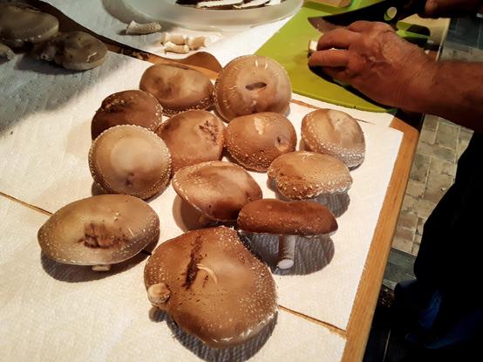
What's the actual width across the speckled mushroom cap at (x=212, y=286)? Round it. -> 11 centimeters
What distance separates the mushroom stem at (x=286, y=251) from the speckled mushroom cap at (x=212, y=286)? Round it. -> 8 centimeters
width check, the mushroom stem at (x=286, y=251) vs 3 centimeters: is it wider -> no
